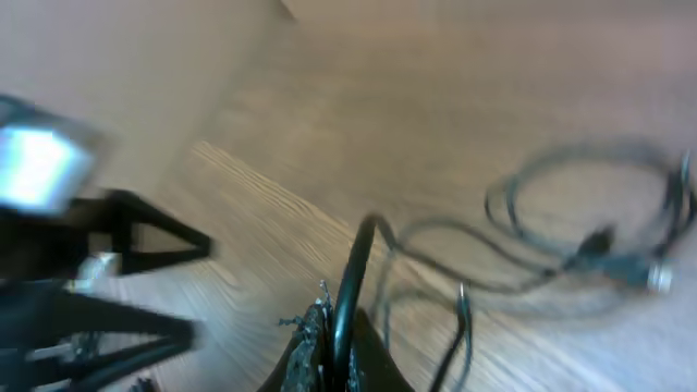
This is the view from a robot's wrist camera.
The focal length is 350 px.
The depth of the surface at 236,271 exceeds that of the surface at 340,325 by 48.2 cm.
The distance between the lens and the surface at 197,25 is 83.5 cm.
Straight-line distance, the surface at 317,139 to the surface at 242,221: 19.3 cm.
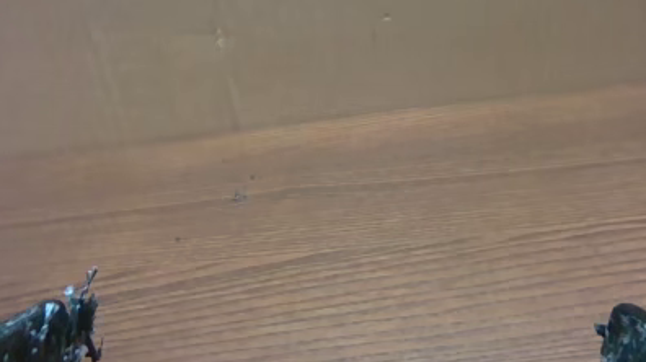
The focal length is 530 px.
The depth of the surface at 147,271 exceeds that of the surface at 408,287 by 7.0 cm.
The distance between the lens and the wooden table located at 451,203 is 44.1 cm.
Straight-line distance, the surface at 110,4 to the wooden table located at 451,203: 43.5 cm.
